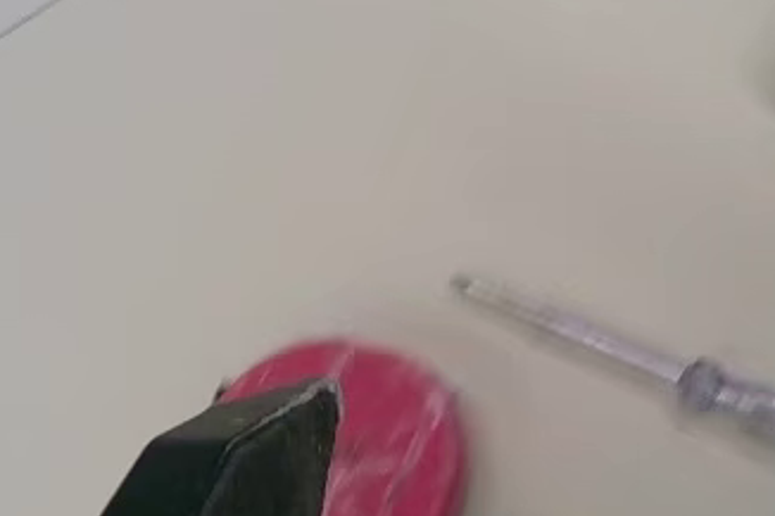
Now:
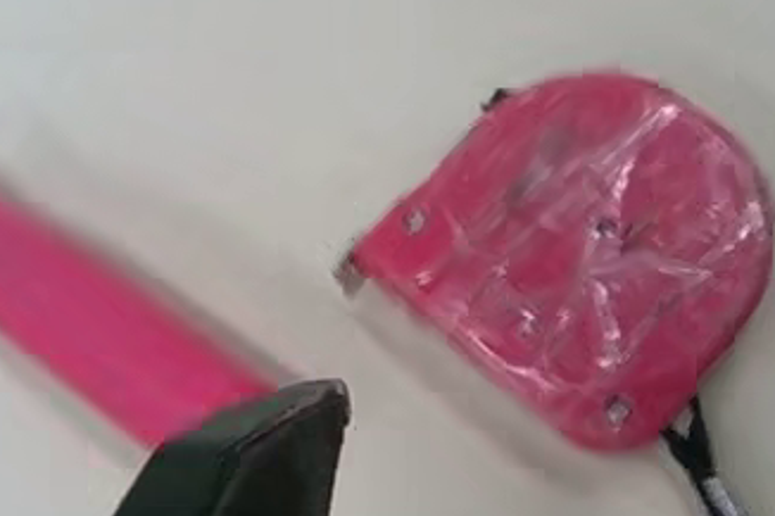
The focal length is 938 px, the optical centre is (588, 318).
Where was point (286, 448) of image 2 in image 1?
on the gripper
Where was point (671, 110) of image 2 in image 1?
moved
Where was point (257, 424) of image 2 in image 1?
on the gripper
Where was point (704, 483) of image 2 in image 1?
moved
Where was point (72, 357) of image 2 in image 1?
out of view
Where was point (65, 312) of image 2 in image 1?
out of view
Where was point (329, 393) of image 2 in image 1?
on the gripper
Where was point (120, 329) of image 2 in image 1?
out of view
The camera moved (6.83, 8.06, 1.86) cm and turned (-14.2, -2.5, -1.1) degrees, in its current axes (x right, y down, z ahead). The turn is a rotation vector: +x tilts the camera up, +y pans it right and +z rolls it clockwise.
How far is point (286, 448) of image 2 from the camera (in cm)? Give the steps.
In image 1: it moves with the camera, so can't triangulate
Depth ~ 8.3 cm
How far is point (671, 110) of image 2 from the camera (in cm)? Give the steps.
In image 1: it moved, so can't triangulate
Depth ~ 15.9 cm
